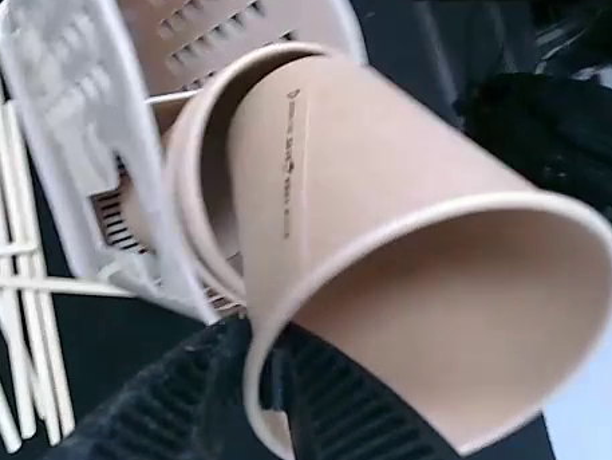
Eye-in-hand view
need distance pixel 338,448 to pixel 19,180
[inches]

9.4 in

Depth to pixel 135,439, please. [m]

0.095 m

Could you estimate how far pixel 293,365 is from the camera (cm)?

11.6 cm

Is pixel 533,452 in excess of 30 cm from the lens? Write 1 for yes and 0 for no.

1

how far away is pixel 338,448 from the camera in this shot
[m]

0.095 m

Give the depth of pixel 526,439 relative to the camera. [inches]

20.2 in

